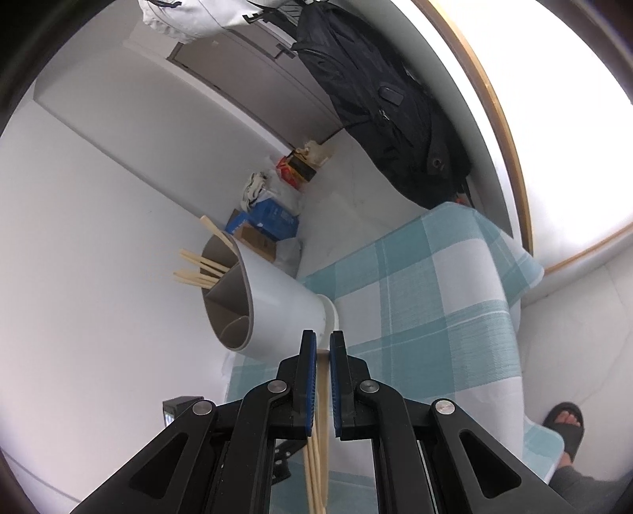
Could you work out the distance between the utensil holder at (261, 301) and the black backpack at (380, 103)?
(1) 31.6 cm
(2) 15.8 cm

(1)

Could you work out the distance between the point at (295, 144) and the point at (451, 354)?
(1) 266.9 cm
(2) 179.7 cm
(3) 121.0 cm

(1)

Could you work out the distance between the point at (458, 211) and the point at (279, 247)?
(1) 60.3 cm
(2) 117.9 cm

(2)

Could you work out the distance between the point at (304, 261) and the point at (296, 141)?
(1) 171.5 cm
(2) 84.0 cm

(1)

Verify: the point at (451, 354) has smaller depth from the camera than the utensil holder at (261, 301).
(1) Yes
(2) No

(1)

